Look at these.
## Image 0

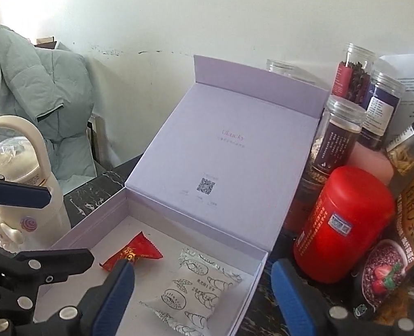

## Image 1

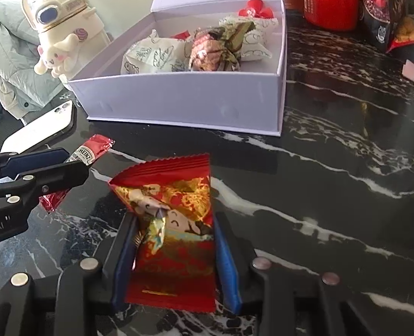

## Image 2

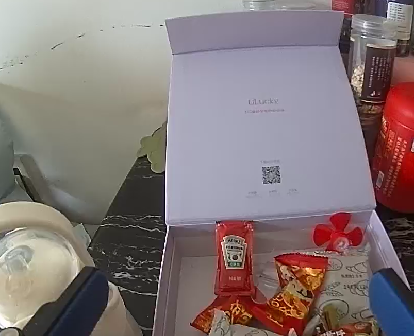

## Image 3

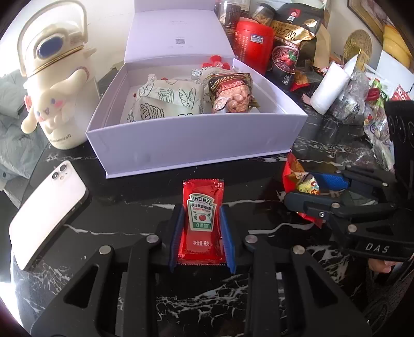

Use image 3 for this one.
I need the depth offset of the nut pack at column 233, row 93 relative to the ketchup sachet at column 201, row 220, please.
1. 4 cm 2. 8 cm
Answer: 1
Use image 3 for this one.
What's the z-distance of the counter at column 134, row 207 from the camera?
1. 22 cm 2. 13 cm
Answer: 2
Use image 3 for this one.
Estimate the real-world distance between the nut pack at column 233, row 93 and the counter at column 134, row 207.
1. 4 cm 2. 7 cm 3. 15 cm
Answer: 3
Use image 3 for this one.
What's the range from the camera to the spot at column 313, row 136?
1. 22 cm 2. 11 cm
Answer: 1
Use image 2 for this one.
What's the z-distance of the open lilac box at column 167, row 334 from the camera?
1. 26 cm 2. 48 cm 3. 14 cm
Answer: 1
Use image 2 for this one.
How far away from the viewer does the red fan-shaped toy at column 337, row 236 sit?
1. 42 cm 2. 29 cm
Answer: 2
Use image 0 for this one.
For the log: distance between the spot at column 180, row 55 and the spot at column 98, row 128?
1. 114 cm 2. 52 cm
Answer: 2
